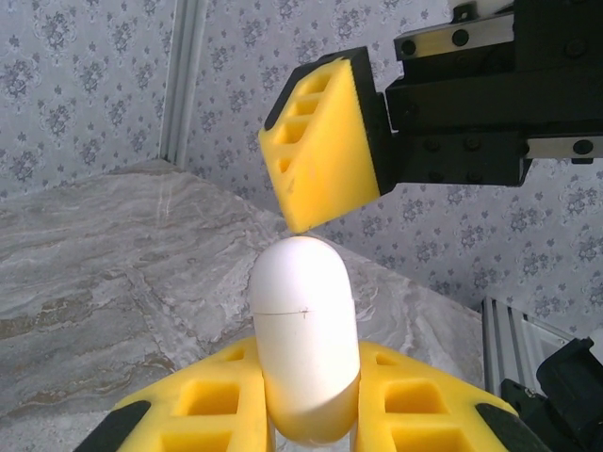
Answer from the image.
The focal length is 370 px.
**Question:** Can you measure the shut charging case located at [303, 320] to point [72, 56]? (Unit: cm) Roughly is fine.
**Answer:** 66 cm.

**Question:** Could you estimate how far the bench located at [93, 283] is from the camera? (Unit: cm) Roughly is fine.
**Answer:** 44 cm.

**Question:** How far is point [120, 243] located from the bench located at [93, 283]? (Unit: cm) Roughly is fine.
**Answer:** 9 cm.

